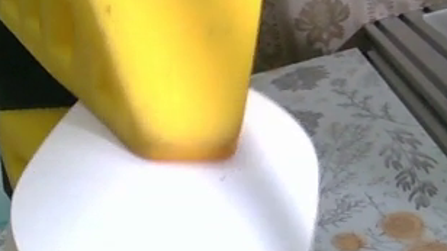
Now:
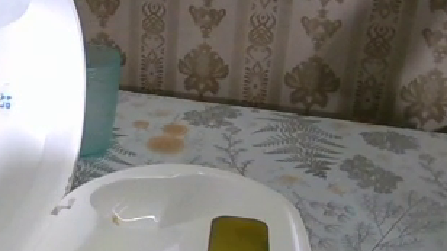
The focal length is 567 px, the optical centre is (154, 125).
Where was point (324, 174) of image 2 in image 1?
hidden
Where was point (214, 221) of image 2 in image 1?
moved
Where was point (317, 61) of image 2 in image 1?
hidden
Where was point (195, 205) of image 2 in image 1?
moved
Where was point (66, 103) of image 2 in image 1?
moved
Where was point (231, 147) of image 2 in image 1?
hidden
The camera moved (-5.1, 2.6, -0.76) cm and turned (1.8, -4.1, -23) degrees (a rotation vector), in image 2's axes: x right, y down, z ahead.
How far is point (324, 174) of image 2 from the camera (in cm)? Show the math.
Same point in image 1: hidden, so can't triangulate
Estimated depth: about 54.2 cm
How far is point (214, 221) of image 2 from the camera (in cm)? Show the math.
Same point in image 1: it moved, so can't triangulate
Estimated depth: about 8.3 cm
